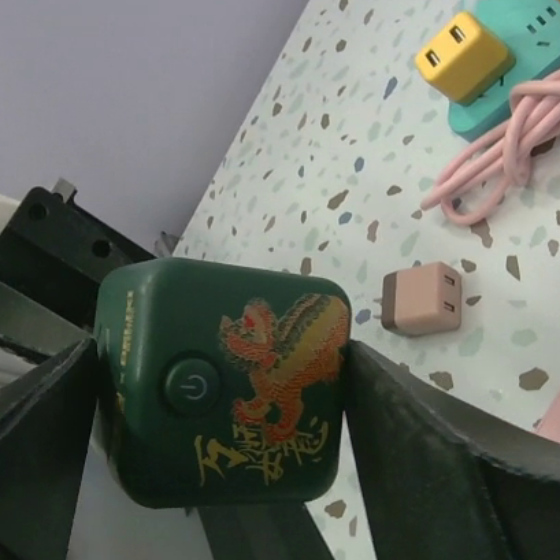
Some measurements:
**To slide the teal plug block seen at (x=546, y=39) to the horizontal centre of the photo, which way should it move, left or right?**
left

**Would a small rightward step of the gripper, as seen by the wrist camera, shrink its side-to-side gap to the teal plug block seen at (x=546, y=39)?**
yes

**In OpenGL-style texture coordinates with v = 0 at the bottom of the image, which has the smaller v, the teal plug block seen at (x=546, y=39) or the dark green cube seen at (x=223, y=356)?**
the dark green cube

